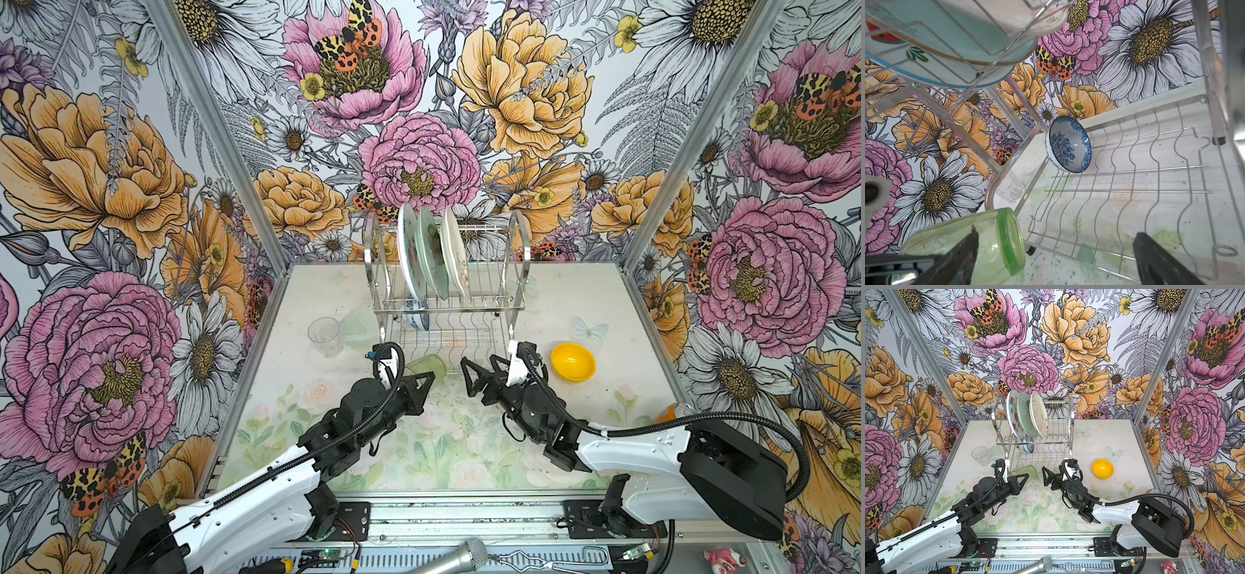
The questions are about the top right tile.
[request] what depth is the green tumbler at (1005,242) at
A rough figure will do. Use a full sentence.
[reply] In this image, the depth of the green tumbler at (1005,242) is roughly 15 centimeters.
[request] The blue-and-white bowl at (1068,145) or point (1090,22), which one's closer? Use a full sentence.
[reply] For point (1090,22) versus the blue-and-white bowl at (1068,145), closer to the camera is the blue-and-white bowl at (1068,145).
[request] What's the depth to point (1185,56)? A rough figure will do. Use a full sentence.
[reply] Point (1185,56) has a depth from the camera of 41 centimeters.
